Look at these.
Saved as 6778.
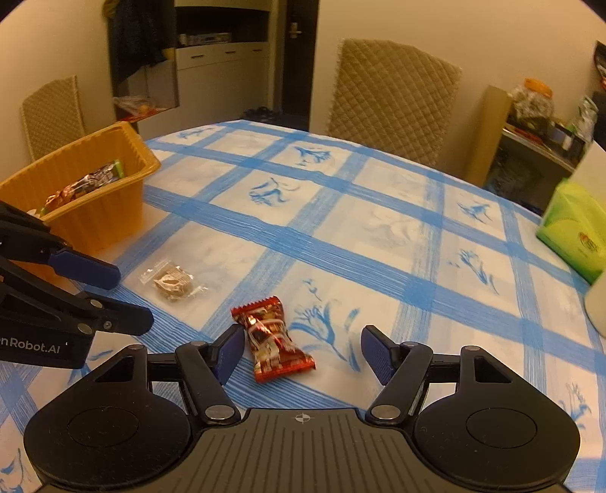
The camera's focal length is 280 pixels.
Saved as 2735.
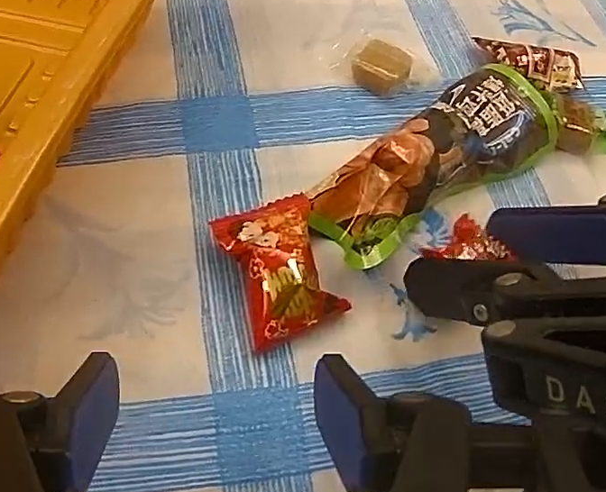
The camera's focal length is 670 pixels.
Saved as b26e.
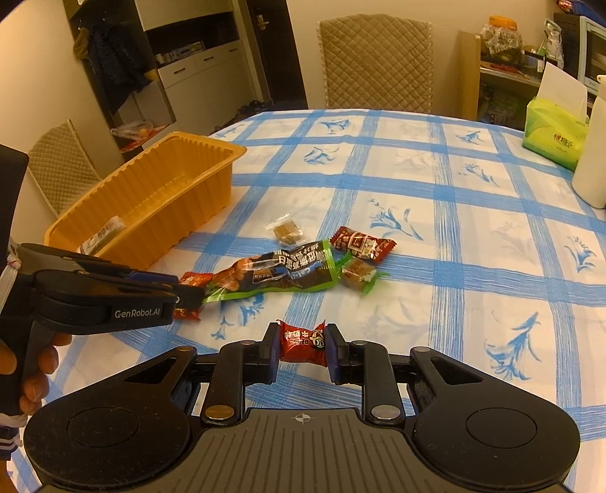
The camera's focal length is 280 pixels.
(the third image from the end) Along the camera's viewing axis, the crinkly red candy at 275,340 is 5.8 in out.
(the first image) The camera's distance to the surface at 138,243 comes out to 8.5 in.
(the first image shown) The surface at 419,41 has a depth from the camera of 29.5 in.
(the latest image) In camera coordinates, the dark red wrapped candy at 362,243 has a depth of 9.0 in.
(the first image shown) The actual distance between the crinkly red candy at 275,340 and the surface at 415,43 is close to 45.2 in.
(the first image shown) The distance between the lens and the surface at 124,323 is 5.1 in.
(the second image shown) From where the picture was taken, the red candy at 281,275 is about 7.8 in away.
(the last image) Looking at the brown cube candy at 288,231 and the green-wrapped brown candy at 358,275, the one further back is the brown cube candy.
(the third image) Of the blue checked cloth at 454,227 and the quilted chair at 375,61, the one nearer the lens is the blue checked cloth.
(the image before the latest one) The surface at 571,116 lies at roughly 10.0 in from the camera.
